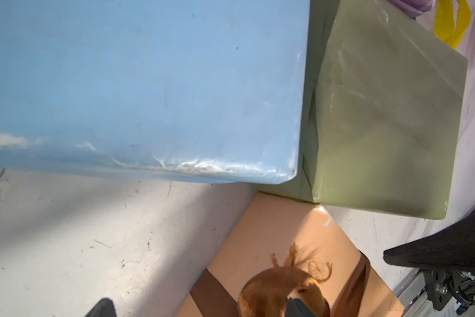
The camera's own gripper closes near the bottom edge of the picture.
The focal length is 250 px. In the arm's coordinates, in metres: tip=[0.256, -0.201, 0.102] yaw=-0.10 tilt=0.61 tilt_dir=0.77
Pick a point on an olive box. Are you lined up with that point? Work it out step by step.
Olive box: at (384, 109)
Where the gripper would land if it went straight down: (155, 248)
Gap right in the picture: about 0.143 m
Gap up in the picture: about 0.091 m
Picture right, in the arm's axes = (cos(yaw), sin(yaw)) = (cos(-0.10), sin(-0.10)) = (0.995, -0.100)
Picture up, in the arm's axes = (-sin(yaw), cos(yaw)) = (0.100, 0.995)
Move = gap right * picture right + gap up * picture up = 0.143 * (0.995, -0.100) + 0.091 * (0.100, 0.995) = (0.151, 0.076) m
New position = tip + move = (0.256, -0.201) + (0.151, 0.076) = (0.407, -0.125) m
Distance to move = sqrt(0.151^2 + 0.076^2) = 0.169 m
Lined up (within 0.02 m)? 0.169 >= 0.02, so no
